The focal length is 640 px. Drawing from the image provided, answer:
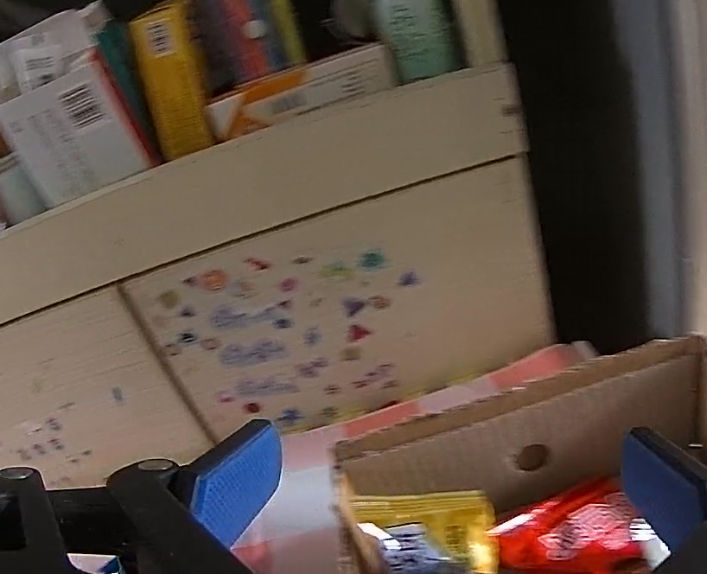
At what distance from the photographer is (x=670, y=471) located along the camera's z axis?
100mm

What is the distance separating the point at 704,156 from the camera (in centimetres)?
27.4

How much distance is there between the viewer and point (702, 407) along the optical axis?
293mm

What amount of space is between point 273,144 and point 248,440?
26.5 centimetres

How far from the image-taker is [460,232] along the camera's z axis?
0.40 m

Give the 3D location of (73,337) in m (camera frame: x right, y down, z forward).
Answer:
(-0.194, 0.034, 0.415)

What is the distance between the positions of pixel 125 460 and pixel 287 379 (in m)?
0.15

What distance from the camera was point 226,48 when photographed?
15.72 inches

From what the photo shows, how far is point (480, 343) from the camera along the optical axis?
1.457ft

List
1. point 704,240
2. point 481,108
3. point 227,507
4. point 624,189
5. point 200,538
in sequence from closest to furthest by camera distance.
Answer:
point 200,538
point 227,507
point 704,240
point 481,108
point 624,189

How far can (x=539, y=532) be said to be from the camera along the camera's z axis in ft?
0.85

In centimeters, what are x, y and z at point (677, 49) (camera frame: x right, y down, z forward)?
(14.6, -11.1, 25.6)

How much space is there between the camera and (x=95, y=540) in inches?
3.51

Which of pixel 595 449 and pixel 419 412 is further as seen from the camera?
pixel 419 412

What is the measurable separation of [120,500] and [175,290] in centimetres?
32.8

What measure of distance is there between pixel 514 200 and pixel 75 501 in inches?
13.53

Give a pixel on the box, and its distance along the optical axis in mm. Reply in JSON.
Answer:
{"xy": [555, 420], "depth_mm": 295}

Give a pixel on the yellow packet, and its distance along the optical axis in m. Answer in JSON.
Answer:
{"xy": [426, 522], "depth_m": 0.262}

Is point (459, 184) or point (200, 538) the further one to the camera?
point (459, 184)
